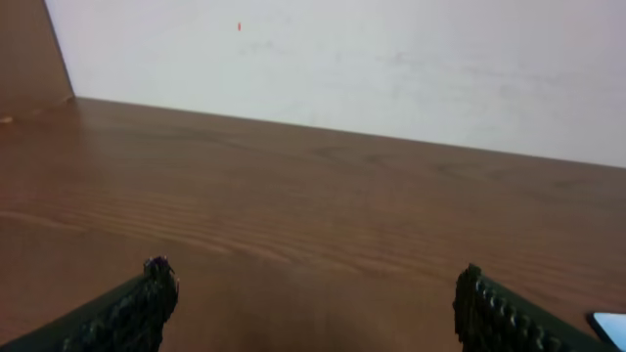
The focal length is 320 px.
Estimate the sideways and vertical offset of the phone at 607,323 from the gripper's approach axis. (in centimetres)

Right: 26.8 cm, down: 17.6 cm

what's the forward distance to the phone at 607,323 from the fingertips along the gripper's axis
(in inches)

About 5.1 in

